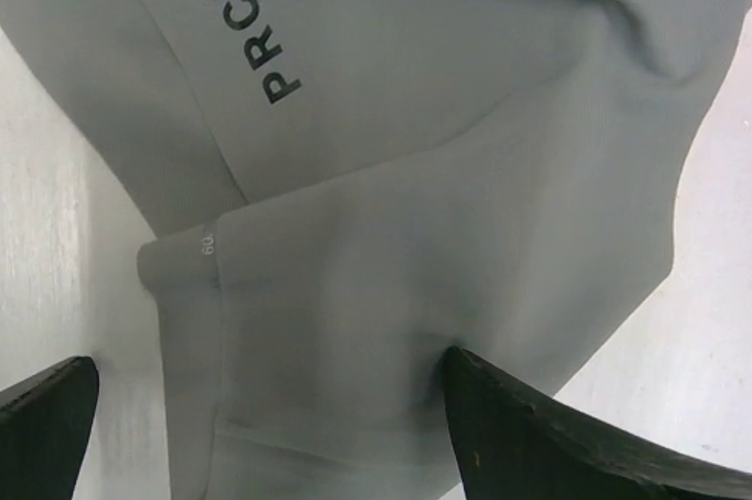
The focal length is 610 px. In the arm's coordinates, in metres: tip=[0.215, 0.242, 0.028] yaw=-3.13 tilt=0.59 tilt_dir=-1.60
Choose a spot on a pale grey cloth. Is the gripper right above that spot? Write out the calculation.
Pale grey cloth: at (400, 137)
Going straight down, the gripper lands at: (268, 365)
Offset right in the picture ~ 0.030 m
Offset up in the picture ~ 0.055 m
Picture right, in the arm's axes = (cos(yaw), sin(yaw)) = (cos(-3.13), sin(-3.13)) = (-1.000, -0.012)
Picture up, in the arm's axes = (-sin(yaw), cos(yaw)) = (0.012, -1.000)
Move = offset right * picture right + offset up * picture up = 0.030 * (-1.000, -0.012) + 0.055 * (0.012, -1.000) = (-0.029, -0.055) m
Goal = tip + move = (0.215, 0.242) + (-0.029, -0.055) = (0.186, 0.187) m
Length of the move = sqrt((-0.029)**2 + (-0.055)**2) = 0.062 m
Lined up (within 0.02 m)? 0.062 >= 0.02, so no
